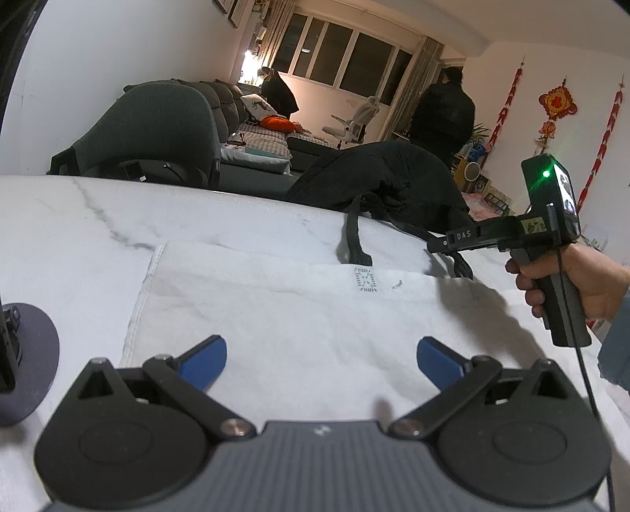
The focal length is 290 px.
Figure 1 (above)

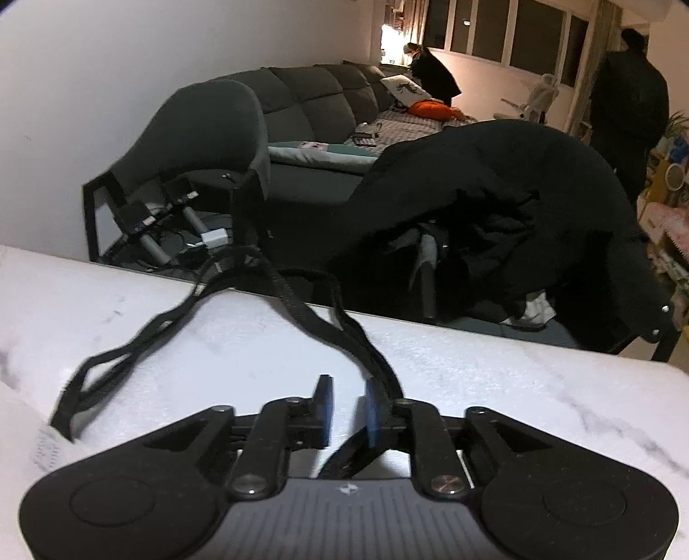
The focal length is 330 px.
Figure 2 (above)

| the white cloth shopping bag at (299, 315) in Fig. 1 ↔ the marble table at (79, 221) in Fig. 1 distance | 21.9cm |
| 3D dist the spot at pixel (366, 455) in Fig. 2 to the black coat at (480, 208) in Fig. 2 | 45.1cm |
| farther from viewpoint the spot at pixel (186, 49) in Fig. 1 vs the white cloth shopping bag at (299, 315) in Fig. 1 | The spot at pixel (186, 49) in Fig. 1 |
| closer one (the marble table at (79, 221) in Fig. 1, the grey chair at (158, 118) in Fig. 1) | The marble table |
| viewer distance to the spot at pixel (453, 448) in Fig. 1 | 4.6cm |
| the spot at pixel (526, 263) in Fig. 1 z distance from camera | 24.2cm |
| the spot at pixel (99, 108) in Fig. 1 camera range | 65.7cm |
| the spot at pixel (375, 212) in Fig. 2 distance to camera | 50.0cm |
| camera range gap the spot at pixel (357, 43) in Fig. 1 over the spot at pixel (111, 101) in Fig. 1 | 290.5cm |
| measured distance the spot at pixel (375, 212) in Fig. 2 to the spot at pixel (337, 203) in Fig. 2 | 33.8cm |
